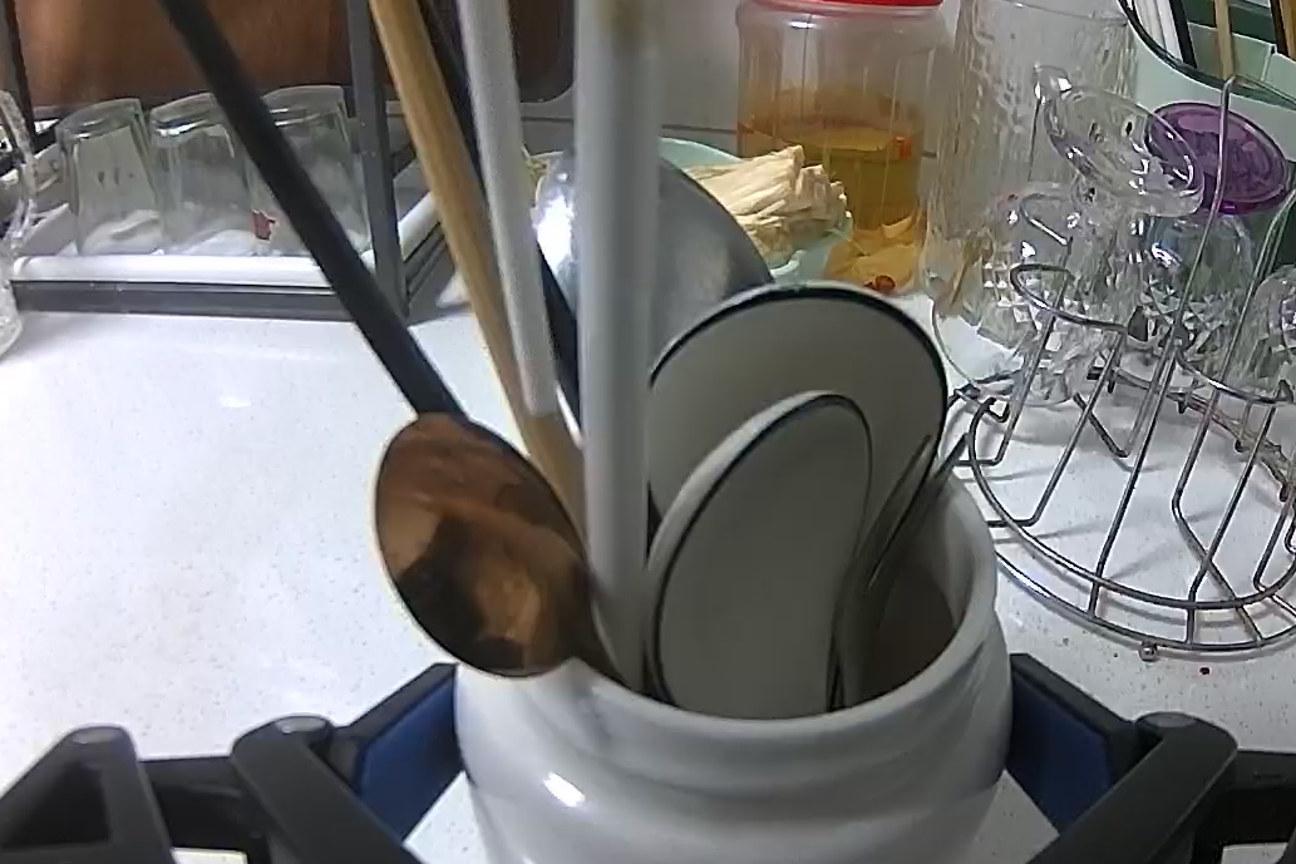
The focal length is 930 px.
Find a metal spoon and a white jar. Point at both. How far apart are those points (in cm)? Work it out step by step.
Metal spoon: at (484, 557), depth: about 8.8 cm
White jar: at (624, 813), depth: about 9.2 cm
Offset across the image: about 3.0 cm
Depth offset = 9.2 - 8.8 = 0.4 cm
Straight-line distance = sqrt(offset across the image^2 + depth offset^2) = sqrt(3.0^2 + 0.4^2) = 3.0 cm
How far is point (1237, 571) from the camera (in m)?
0.300
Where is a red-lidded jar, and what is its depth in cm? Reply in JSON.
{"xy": [839, 20], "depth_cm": 37.0}
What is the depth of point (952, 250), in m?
0.433
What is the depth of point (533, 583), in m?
0.090
